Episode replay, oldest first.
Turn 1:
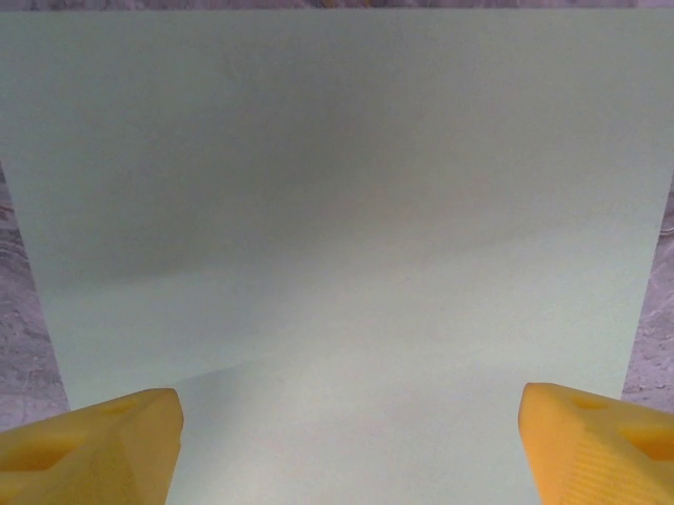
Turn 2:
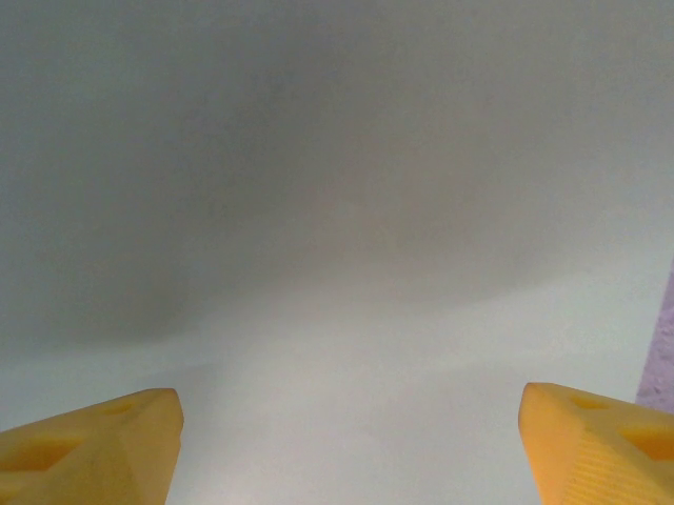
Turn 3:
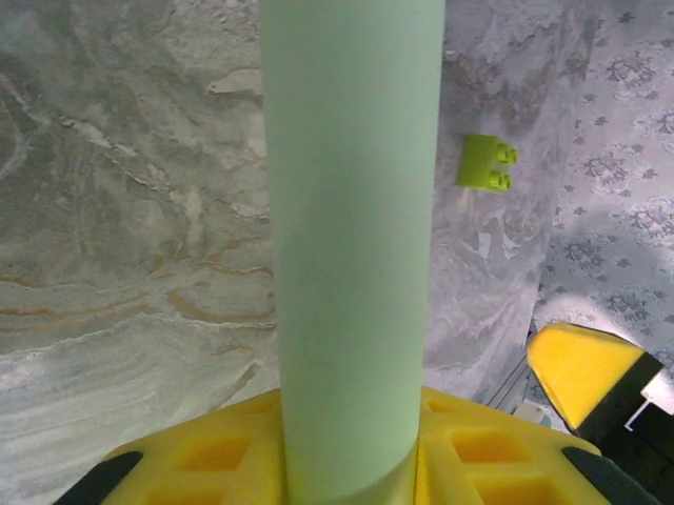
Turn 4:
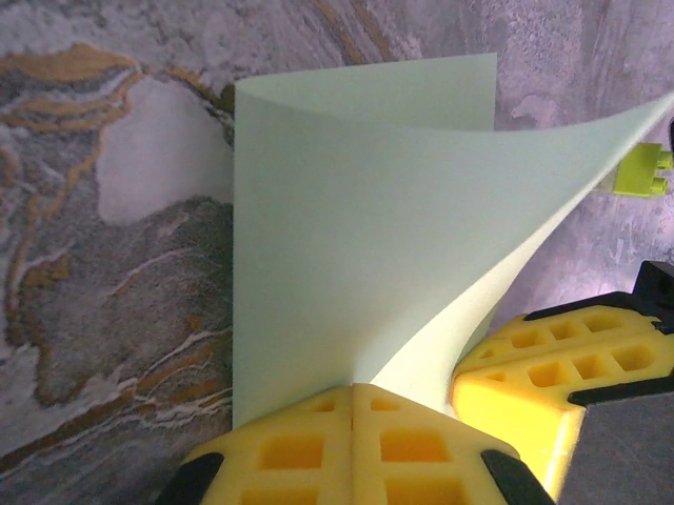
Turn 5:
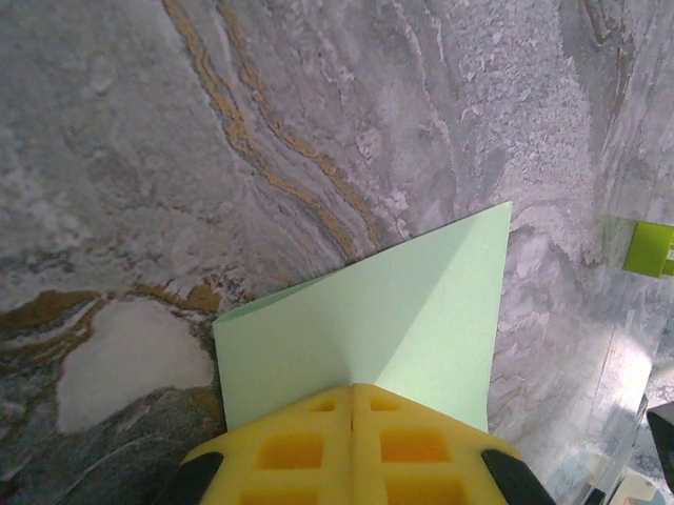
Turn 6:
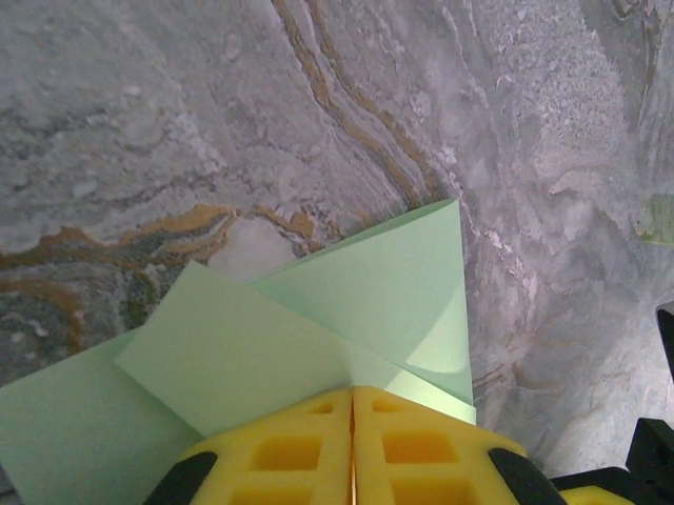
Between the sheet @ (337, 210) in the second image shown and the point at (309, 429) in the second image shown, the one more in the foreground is the sheet @ (337, 210) in the second image shown.
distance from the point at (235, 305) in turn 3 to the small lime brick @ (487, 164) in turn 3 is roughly one hundred seventy-six millimetres
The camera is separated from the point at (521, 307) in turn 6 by one hundred thirty-nine millimetres.
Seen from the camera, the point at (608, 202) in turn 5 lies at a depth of one hundred ninety-eight millimetres.
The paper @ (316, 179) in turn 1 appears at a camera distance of one hundred twenty millimetres.
